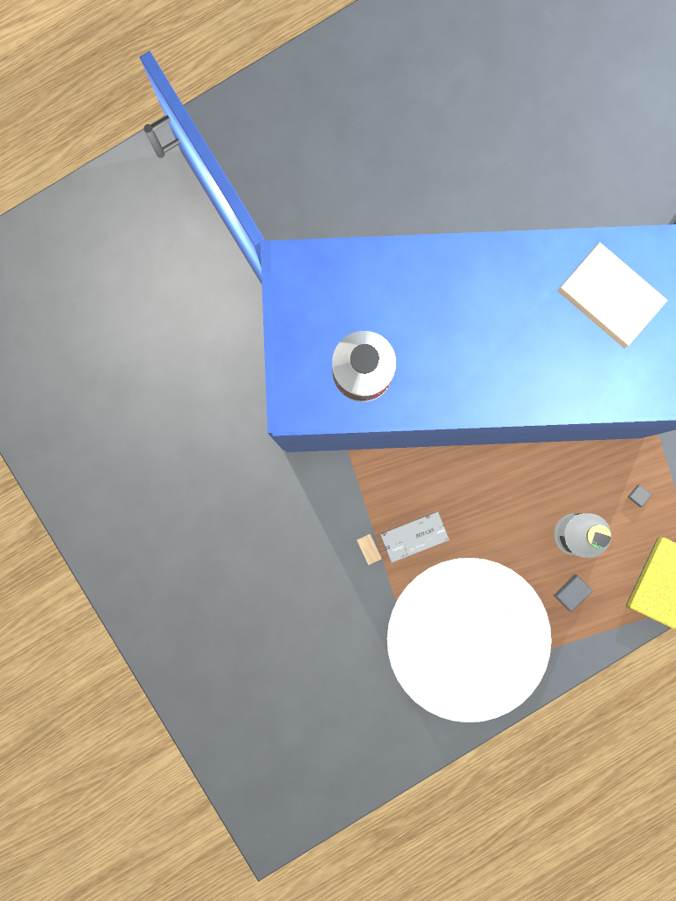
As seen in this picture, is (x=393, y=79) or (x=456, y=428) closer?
(x=456, y=428)

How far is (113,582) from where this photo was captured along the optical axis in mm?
2455

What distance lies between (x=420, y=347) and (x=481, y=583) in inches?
23.62

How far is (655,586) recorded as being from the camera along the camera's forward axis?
241.6 centimetres

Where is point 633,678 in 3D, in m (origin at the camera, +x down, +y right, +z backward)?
(0.424, 0.548, -3.185)

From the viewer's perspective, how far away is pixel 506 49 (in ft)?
8.145

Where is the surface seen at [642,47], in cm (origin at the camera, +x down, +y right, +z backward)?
(-58.3, 44.0, -248.2)

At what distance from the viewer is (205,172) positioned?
6.729 ft

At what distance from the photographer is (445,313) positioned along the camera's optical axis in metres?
1.943

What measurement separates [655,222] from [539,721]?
1097 millimetres

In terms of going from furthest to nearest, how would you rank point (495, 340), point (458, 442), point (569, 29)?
point (569, 29)
point (458, 442)
point (495, 340)

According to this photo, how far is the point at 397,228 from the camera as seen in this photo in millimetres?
2473

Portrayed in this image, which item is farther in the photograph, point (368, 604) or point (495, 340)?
point (368, 604)

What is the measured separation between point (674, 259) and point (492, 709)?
0.779 m

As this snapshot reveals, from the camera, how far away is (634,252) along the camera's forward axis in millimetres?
1945

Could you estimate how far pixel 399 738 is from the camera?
2.447 metres

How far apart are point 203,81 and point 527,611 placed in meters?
1.319

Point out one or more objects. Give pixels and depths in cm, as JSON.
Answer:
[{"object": "box", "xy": [414, 537], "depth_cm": 242.4}]
